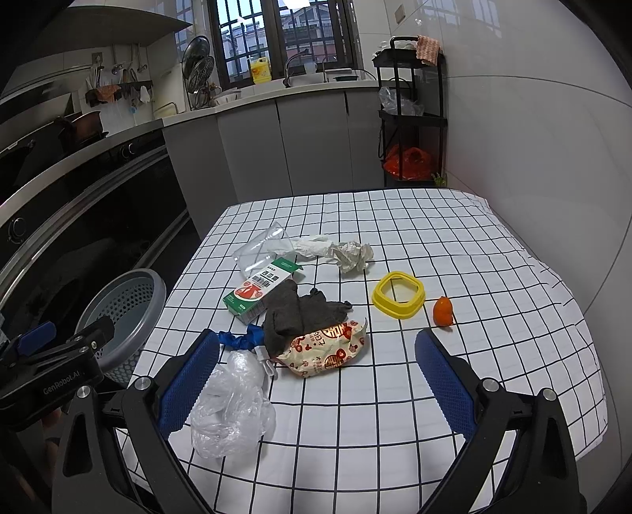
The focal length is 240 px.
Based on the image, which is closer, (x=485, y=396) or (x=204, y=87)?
(x=485, y=396)

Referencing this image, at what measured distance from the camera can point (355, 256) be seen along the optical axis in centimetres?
35.9

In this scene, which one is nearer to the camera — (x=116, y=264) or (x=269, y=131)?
(x=116, y=264)

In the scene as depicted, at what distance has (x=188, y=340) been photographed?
317 millimetres

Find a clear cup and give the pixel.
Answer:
[260, 251]

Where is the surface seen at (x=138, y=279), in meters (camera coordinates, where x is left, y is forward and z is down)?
(0.417, 0.452, 0.021)

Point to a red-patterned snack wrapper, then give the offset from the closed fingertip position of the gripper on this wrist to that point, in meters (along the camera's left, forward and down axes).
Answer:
(328, 350), offset (-0.010, 0.126, 0.051)

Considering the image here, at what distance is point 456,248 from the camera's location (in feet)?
1.299

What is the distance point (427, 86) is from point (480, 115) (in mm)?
442

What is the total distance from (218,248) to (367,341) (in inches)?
15.05

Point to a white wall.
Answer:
(533,158)

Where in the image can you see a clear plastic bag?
(229, 403)

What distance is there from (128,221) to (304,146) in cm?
95.4

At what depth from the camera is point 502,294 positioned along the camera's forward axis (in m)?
0.296

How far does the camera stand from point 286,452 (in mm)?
190

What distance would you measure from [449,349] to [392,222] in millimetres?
310

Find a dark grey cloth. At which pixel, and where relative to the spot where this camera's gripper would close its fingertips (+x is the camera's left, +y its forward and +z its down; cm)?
(292, 312), offset (3.2, 16.4, 1.5)

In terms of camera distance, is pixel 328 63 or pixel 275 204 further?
pixel 328 63

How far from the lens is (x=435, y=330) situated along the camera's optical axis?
28.0 centimetres

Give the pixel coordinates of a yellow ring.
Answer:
(398, 294)

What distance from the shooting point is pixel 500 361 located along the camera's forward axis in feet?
0.725

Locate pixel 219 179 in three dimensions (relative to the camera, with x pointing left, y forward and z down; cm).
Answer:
(53.5, 117.7, -49.2)

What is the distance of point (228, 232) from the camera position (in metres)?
0.554
